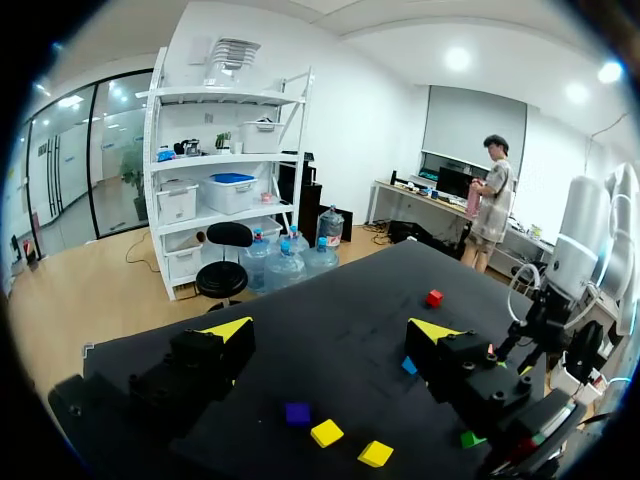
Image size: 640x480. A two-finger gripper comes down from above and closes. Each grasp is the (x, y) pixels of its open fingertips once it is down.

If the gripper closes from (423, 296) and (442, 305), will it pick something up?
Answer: Yes

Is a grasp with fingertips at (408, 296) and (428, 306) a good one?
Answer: No

